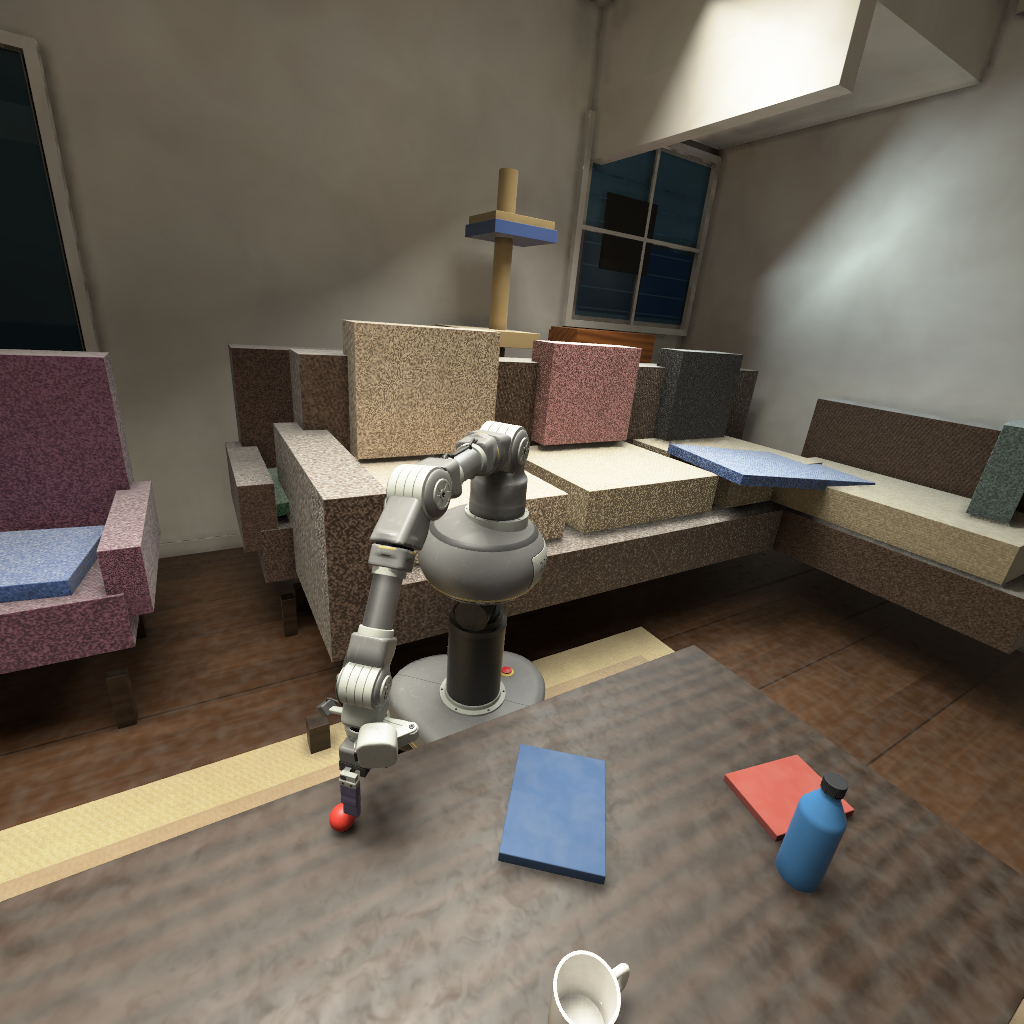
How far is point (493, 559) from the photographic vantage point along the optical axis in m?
1.188

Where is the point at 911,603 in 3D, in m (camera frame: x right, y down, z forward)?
(1.690, 0.387, 2.140)

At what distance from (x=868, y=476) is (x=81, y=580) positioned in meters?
3.389

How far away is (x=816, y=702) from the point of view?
6.666ft

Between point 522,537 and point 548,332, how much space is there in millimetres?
2500

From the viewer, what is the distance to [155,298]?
7.510 ft

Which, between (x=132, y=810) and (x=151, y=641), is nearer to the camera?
(x=132, y=810)

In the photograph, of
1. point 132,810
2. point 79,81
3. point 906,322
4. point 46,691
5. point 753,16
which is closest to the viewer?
point 132,810

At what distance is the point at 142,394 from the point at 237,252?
2.643 feet

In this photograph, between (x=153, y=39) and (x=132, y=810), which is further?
(x=153, y=39)

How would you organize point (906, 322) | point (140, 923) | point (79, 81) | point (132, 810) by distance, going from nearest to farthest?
point (140, 923), point (132, 810), point (79, 81), point (906, 322)

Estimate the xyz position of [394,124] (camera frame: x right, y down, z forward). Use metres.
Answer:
(-0.586, -1.933, 2.524)

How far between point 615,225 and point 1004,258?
2.009 m

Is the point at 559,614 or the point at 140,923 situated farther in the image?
the point at 559,614

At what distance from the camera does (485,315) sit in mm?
3121

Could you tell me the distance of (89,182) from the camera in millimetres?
2055

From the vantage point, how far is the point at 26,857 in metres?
1.228

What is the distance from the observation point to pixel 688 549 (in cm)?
227.0

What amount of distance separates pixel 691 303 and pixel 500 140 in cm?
185.9

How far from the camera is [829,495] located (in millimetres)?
2402

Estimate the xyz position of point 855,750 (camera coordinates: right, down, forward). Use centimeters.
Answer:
(122.7, 85.2, 180.8)

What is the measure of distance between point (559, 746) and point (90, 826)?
124.9 cm

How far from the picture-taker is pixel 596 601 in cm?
262.4
